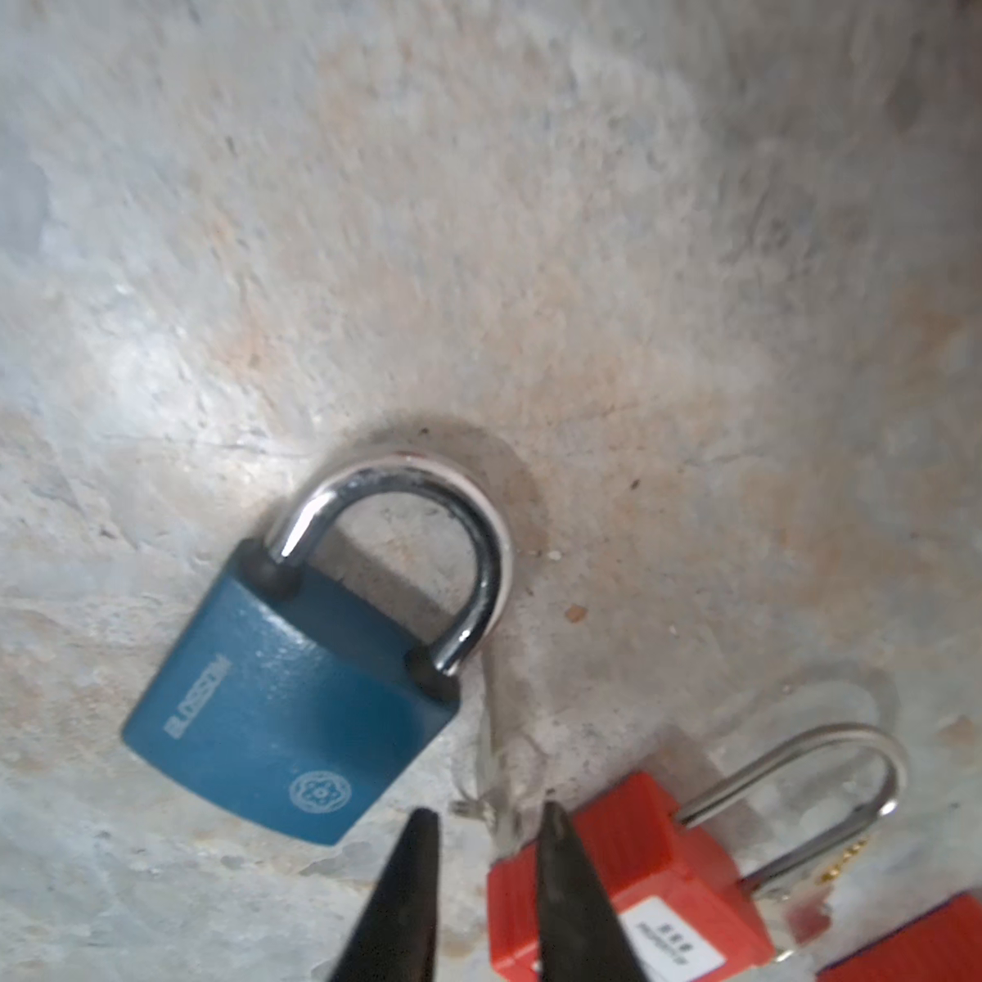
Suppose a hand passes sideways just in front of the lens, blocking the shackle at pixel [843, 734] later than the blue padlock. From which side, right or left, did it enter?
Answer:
Left.
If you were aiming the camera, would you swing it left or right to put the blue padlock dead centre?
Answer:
Left.
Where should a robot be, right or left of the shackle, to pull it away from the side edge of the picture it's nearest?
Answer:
Left.
